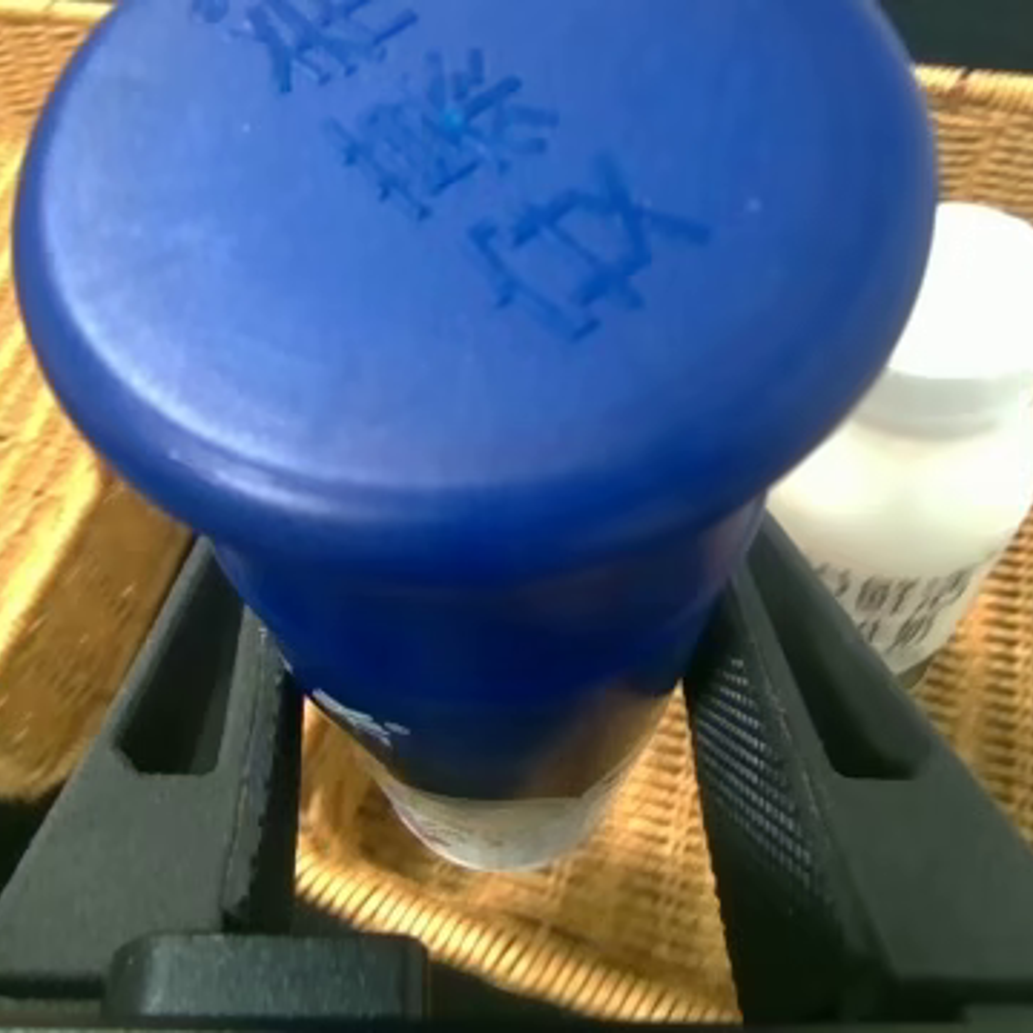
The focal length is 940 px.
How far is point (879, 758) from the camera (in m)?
0.080
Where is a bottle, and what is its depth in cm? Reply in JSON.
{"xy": [469, 256], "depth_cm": 4.8}
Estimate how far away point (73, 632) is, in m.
0.278
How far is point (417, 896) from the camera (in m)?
0.207
